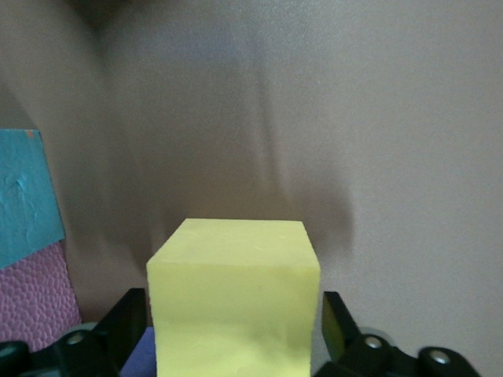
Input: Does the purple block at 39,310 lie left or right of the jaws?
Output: My answer: left.
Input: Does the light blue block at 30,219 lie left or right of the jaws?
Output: My answer: left.
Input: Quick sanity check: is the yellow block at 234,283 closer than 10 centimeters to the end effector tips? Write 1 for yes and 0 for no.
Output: 1
